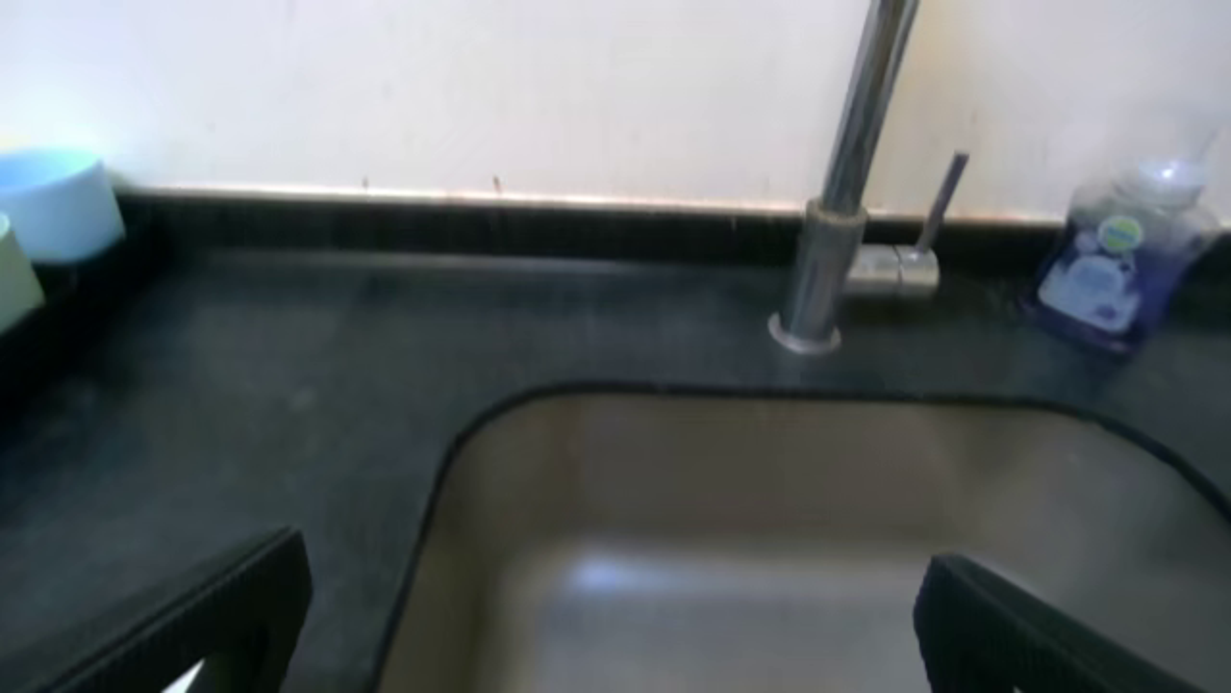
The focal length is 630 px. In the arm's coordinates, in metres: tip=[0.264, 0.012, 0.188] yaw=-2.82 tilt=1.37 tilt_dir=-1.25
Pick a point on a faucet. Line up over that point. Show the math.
Faucet: pixel (845, 174)
Going straight down, the gripper lands: below the picture
Error right in the picture ≈ 0.129 m
Error up in the picture ≈ 0.295 m
Picture right, in the arm's axes = (cos(yaw), sin(yaw)) = (cos(-2.82), sin(-2.82)) = (-0.949, -0.316)
Picture up, in the arm's axes = (-sin(yaw), cos(yaw)) = (0.316, -0.949)
Move = error right * picture right + error up * picture up = 0.129 * (-0.949, -0.316) + 0.295 * (0.316, -0.949) = (-0.029, -0.321) m
Target = tip + move = (0.264, 0.012) + (-0.029, -0.321) = (0.235, -0.309) m
Length of the move = sqrt((-0.029)^2 + (-0.321)^2) = 0.322 m
Lined up to begin with (within 0.02 m)? 0.322 >= 0.02, so no
